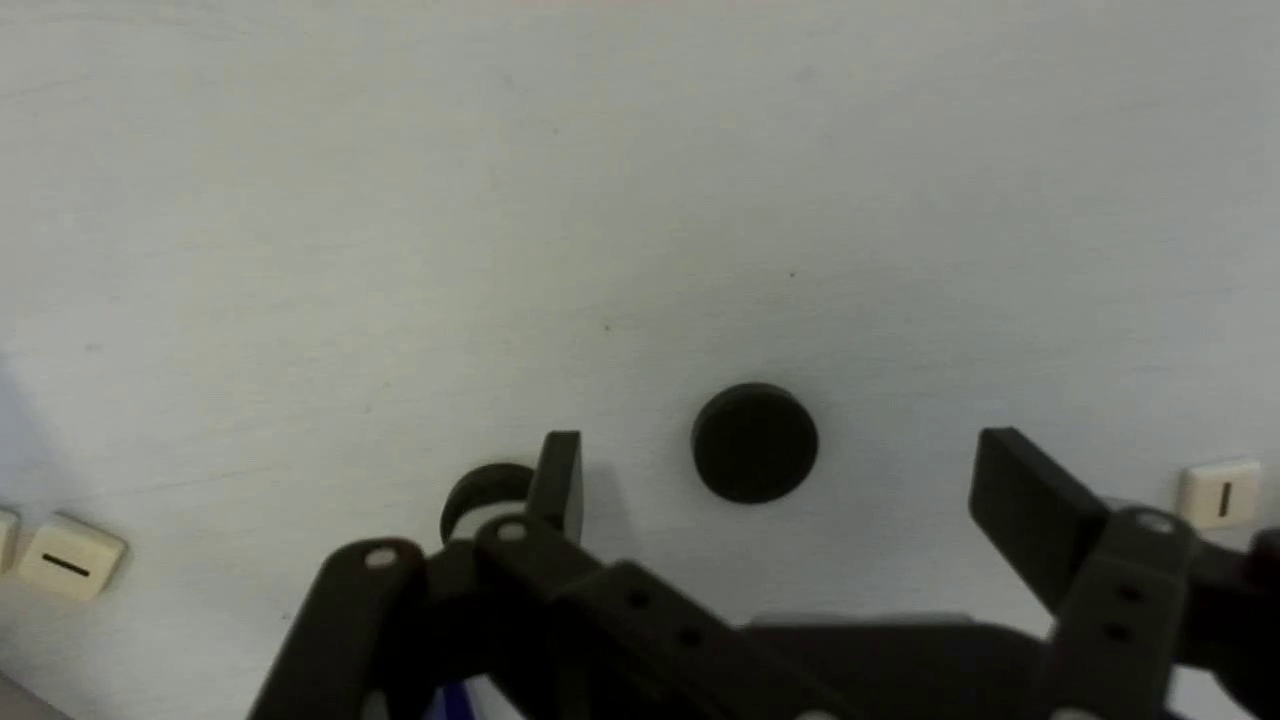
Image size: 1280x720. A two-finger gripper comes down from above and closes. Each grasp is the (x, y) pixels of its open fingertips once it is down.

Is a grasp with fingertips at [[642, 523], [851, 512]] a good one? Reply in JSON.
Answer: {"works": false, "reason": "slips"}

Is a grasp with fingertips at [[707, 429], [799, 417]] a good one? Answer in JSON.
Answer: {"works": false, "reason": "too_narrow"}

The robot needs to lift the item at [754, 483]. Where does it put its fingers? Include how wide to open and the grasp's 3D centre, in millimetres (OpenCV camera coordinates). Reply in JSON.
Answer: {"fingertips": [[656, 480], [851, 401]], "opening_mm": 53, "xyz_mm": [27, 20, 185]}

